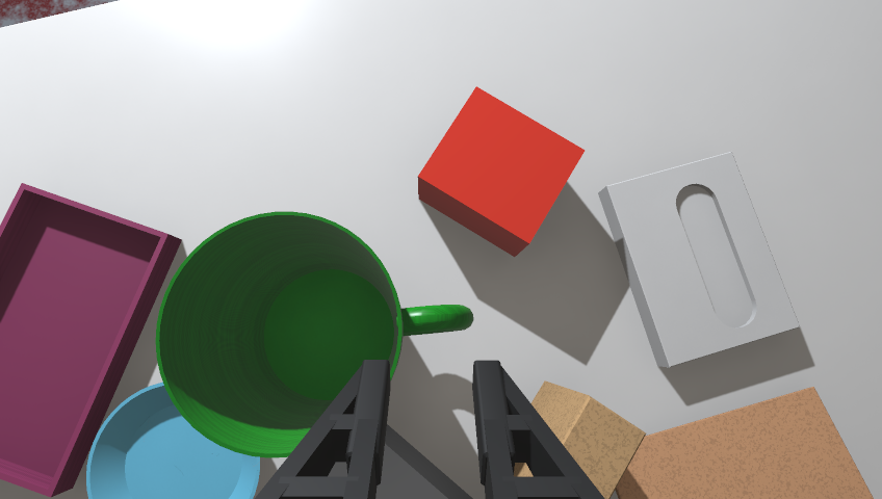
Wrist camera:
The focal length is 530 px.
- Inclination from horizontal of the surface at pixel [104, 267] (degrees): 0
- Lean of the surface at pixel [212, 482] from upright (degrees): 90
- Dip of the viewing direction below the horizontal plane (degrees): 80
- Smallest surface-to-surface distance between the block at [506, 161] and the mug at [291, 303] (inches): 1.7
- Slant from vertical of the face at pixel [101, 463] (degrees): 43
